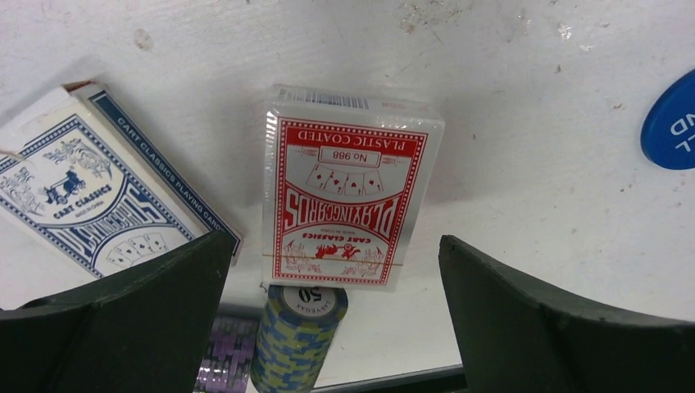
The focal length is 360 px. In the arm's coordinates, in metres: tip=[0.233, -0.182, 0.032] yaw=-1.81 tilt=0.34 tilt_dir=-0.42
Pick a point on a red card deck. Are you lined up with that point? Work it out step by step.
Red card deck: pixel (344, 197)
Spot straight below the gripper: (332, 233)
Gap right in the image ≈ 0.005 m
Gap up in the image ≈ 0.018 m
Image right, in the arm's axes = (cos(yaw), sin(yaw)) = (cos(-1.81), sin(-1.81)) = (-0.237, -0.972)
Image up, in the arm's axes = (-sin(yaw), cos(yaw)) = (0.972, -0.237)
Move = gap right × image right + gap up × image up = 0.005 × (-0.237, -0.972) + 0.018 × (0.972, -0.237) = (0.016, -0.009) m
Goal = tip + move = (0.233, -0.182) + (0.016, -0.009) = (0.249, -0.191) m
Length of the move = √(0.016² + (-0.009)²) = 0.018 m
Lined up (within 0.02 m)? 0.018 < 0.02, so yes
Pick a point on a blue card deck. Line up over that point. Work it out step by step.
Blue card deck: pixel (90, 197)
Spot straight below the gripper: (332, 233)
Gap right in the image ≈ -0.096 m
Gap up in the image ≈ 0.021 m
Image right, in the arm's axes = (cos(yaw), sin(yaw)) = (cos(-1.81), sin(-1.81)) = (-0.237, -0.972)
Image up, in the arm's axes = (-sin(yaw), cos(yaw)) = (0.972, -0.237)
Move = gap right × image right + gap up × image up = -0.096 × (-0.237, -0.972) + 0.021 × (0.972, -0.237) = (0.043, 0.088) m
Goal = tip + move = (0.233, -0.182) + (0.043, 0.088) = (0.276, -0.094) m
Length of the move = √(0.043² + 0.088²) = 0.098 m
Already lined up (within 0.02 m)? 0.098 ≥ 0.02, so no
